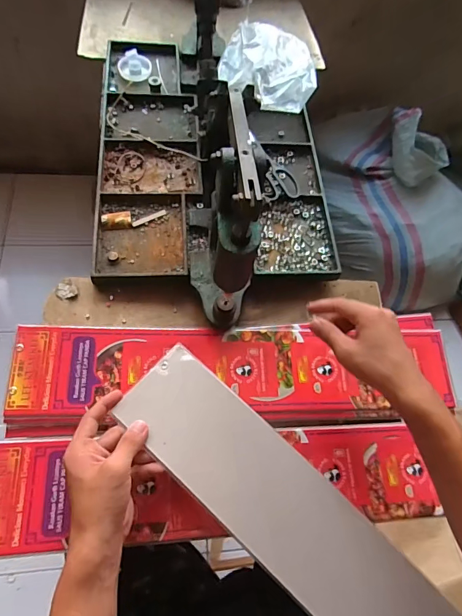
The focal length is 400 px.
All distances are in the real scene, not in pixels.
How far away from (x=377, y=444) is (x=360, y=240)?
0.883 m

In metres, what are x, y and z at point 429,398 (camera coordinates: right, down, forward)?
(0.197, 0.090, 0.400)

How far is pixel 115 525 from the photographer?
1.225 feet

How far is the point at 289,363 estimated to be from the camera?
0.545 m

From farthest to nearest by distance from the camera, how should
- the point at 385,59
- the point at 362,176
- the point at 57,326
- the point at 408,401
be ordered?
1. the point at 385,59
2. the point at 362,176
3. the point at 57,326
4. the point at 408,401

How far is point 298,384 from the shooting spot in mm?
538

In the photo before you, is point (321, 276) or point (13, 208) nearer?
point (321, 276)

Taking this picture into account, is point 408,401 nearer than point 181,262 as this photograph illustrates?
Yes

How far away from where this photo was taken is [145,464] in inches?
16.73

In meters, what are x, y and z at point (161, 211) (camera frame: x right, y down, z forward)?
(-0.107, -0.148, 0.620)

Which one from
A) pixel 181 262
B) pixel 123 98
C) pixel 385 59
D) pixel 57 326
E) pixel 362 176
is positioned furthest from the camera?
pixel 385 59

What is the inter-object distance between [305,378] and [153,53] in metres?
0.684

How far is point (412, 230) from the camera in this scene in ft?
4.072

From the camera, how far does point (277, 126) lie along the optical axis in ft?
2.437

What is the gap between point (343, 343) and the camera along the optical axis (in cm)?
43.6

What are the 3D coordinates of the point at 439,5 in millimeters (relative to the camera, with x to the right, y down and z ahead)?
(643, -931, 1245)

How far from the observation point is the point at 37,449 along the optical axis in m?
0.450

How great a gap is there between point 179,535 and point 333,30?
63.18 inches

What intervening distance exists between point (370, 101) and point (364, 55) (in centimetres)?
16.6

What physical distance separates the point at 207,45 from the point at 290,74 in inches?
8.20

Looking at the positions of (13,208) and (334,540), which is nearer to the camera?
(334,540)

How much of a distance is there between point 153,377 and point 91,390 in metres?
0.087

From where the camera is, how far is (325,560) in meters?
0.412
